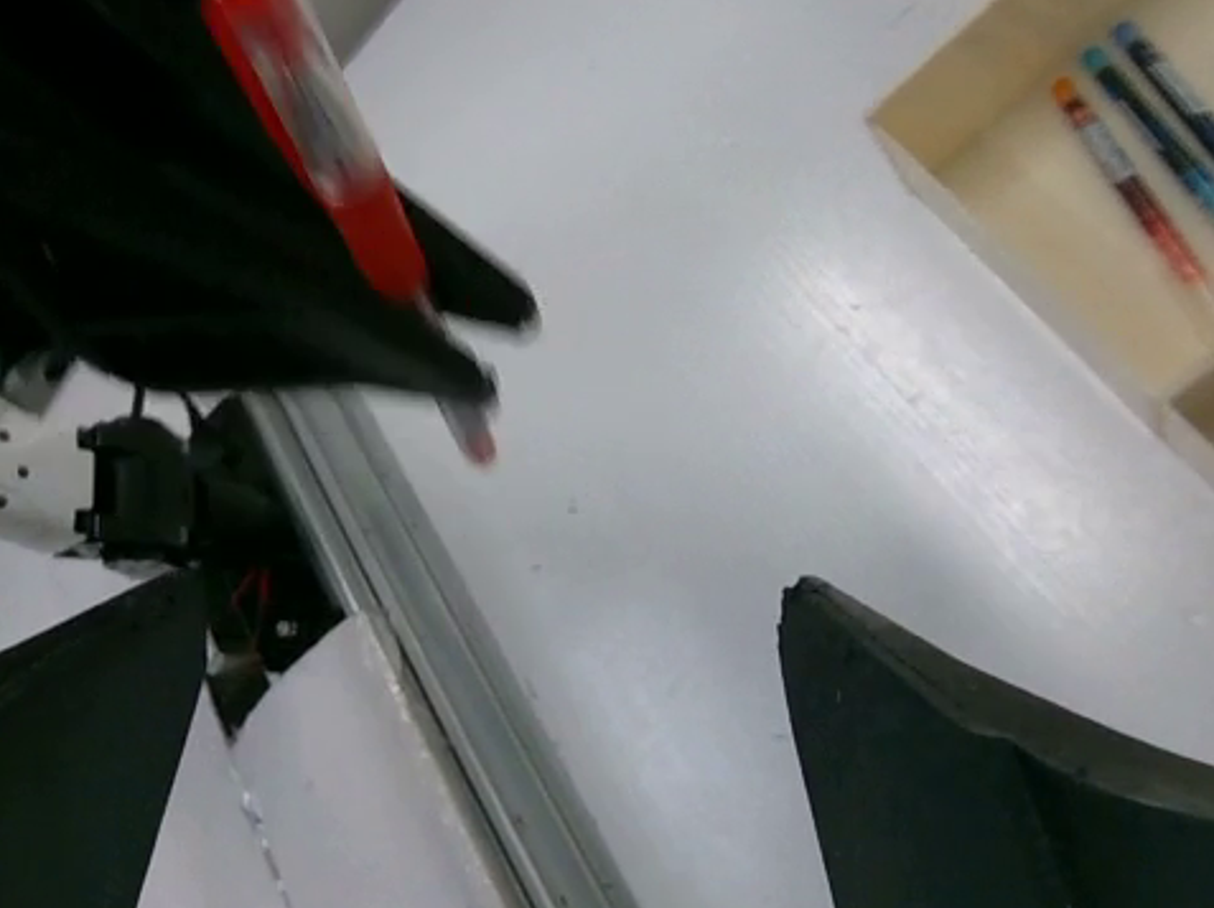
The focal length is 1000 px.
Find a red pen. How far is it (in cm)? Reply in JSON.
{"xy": [265, 29], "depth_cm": 11.6}
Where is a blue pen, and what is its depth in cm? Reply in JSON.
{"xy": [1194, 174], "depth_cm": 41.0}
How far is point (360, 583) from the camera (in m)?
0.629
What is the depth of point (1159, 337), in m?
0.408
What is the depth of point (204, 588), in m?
0.676
